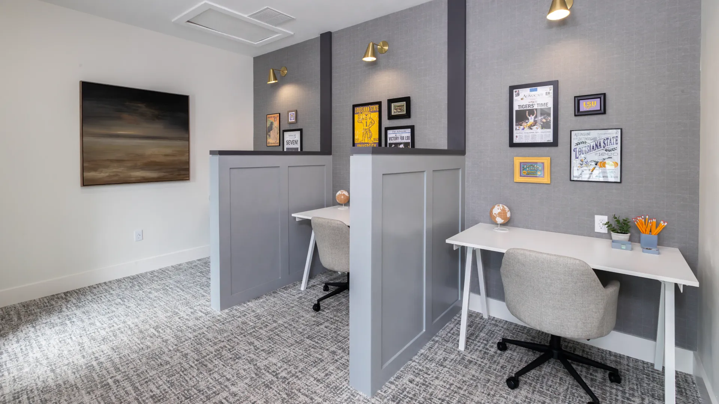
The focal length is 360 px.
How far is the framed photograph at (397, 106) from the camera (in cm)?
329.9
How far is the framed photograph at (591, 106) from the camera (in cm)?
232.2
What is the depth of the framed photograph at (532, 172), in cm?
258.4
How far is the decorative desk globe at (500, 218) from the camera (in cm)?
255.7
